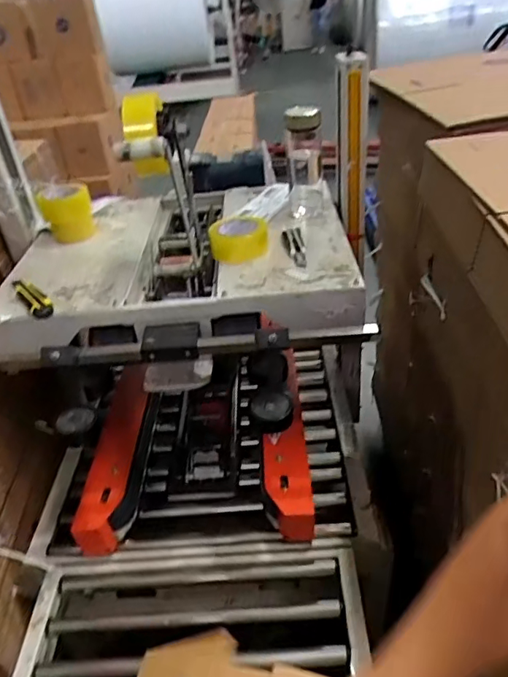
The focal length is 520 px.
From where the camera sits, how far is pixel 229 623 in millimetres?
915

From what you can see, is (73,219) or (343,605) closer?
(343,605)

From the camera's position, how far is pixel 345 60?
91.7 cm

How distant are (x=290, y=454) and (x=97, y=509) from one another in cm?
39.3

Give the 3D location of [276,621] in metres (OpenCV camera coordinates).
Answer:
(0.040, 0.496, 0.912)

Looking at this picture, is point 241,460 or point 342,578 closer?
point 342,578

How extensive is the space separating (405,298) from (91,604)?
0.950m

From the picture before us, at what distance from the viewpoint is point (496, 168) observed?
93.2 cm

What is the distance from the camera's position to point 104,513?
3.231ft

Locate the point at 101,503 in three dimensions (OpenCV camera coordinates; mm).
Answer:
(-296, 320, 1009)

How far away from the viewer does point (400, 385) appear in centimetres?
141.8

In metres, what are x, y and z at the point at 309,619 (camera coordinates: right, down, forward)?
(0.097, 0.487, 0.904)

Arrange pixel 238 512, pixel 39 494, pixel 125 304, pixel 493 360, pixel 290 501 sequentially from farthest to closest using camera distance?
pixel 39 494
pixel 238 512
pixel 290 501
pixel 125 304
pixel 493 360

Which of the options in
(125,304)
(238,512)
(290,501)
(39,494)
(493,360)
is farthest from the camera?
(39,494)

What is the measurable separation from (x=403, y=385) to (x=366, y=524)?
1.531ft

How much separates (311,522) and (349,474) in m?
0.203

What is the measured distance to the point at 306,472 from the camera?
106.1 cm

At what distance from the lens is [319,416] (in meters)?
1.297

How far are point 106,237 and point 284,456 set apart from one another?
22.63 inches

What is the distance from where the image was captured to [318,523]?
102.7 cm

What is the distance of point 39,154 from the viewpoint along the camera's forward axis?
4.504 ft

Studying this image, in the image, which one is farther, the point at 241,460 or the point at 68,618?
the point at 241,460

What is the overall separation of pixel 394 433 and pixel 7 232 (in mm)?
1147
